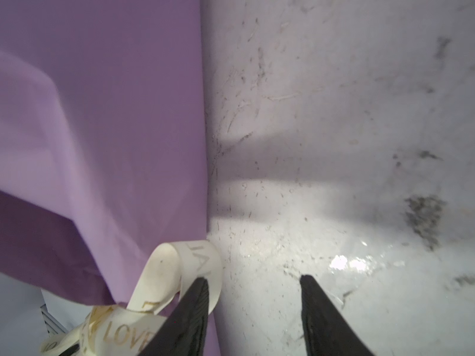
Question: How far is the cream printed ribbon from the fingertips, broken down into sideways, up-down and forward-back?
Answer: Shift 8.2 cm to the left, 5.0 cm down and 0.8 cm forward.

